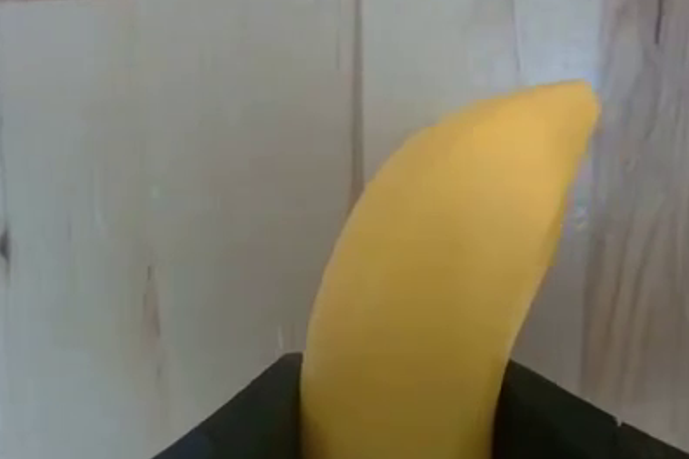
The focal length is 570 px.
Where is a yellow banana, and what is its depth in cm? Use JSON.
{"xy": [441, 261], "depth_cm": 8.3}
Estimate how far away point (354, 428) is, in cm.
8.8
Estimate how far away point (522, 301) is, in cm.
8.7
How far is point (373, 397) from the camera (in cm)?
8.7
